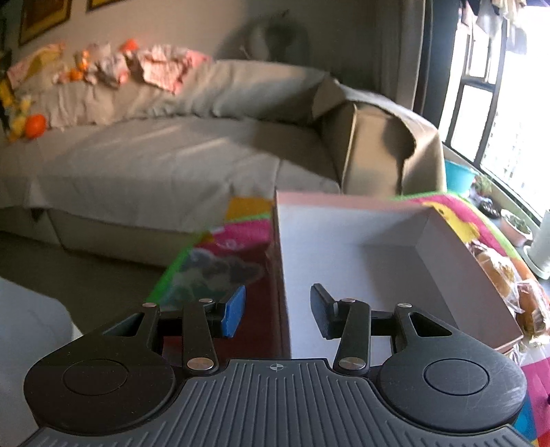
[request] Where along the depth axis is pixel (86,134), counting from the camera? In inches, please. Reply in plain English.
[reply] The z-distance from the camera to pixel (86,134) is 35.6 in.
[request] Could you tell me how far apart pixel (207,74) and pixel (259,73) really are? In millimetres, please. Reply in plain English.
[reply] From pixel (207,74) to pixel (259,73) it is 242 mm.
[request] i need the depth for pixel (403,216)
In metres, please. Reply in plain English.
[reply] The estimated depth of pixel (403,216) from the camera is 0.276 m.
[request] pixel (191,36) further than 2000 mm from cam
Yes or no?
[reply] no
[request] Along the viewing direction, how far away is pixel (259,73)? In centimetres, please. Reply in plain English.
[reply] The camera is separated from pixel (259,73) by 102.2 cm.
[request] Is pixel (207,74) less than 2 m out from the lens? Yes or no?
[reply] yes
